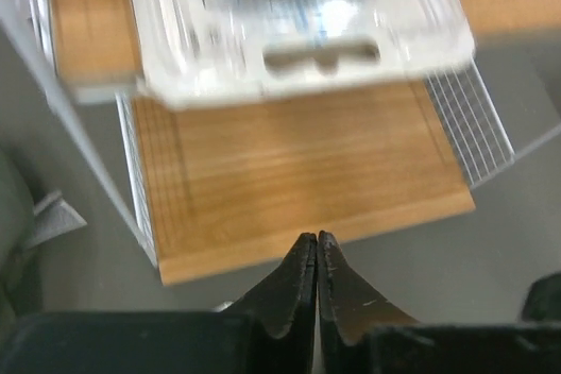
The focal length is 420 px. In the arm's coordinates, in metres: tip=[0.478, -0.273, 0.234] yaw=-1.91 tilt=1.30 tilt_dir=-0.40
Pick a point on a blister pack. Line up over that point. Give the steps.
Blister pack: at (298, 9)
Spot straight below the gripper: (257, 317)
Gap right in the image ≈ -0.017 m (as if seen from straight overhead; perspective puts the point's pixel right of the landing spot)
Gap up in the image ≈ 0.057 m
Image right, in the arm's axes = (cos(yaw), sin(yaw)) = (cos(-1.91), sin(-1.91)) = (-0.333, -0.943)
Image up, in the arm's axes = (-sin(yaw), cos(yaw)) = (0.943, -0.333)
Move = gap right * image right + gap up * image up = -0.017 * (-0.333, -0.943) + 0.057 * (0.943, -0.333) = (0.059, -0.003) m
New position = tip + move = (0.478, -0.273) + (0.059, -0.003) = (0.537, -0.276) m
Distance to move = sqrt(0.059^2 + (-0.003)^2) = 0.059 m
Lined up already (within 0.02 m)? 0.059 >= 0.02, so no
